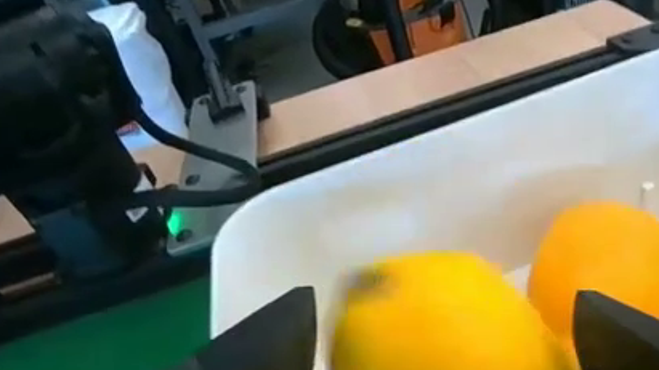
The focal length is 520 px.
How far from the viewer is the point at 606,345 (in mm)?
85

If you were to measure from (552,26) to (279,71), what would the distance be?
6.863ft

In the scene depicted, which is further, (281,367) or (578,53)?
(578,53)

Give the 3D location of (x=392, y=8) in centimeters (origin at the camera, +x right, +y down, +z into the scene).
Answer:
(20.3, -55.6, 167.1)

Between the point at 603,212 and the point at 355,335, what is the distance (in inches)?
4.30

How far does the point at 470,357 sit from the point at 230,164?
0.803 feet

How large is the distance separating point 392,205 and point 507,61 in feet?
0.775

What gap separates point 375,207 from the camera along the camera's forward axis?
0.618ft

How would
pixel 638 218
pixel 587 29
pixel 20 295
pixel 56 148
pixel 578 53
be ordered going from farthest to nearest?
pixel 587 29, pixel 578 53, pixel 20 295, pixel 56 148, pixel 638 218

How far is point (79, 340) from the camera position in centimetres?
28.3

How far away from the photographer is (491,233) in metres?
0.203

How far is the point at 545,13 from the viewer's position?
165.4 centimetres

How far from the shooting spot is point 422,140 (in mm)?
182

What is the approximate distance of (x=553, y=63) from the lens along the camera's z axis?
12.99 inches

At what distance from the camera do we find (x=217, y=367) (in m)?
0.071

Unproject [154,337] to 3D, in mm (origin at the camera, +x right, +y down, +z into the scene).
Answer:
(-86, 76, 267)

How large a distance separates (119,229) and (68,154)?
0.048 m

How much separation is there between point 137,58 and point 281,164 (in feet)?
5.924

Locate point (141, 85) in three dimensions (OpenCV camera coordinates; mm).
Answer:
(-662, -353, 2002)

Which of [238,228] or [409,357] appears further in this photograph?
[238,228]

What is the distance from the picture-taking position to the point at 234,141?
35.0 cm

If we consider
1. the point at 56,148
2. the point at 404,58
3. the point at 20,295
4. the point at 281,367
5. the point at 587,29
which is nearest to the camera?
the point at 281,367

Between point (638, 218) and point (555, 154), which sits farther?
point (555, 154)
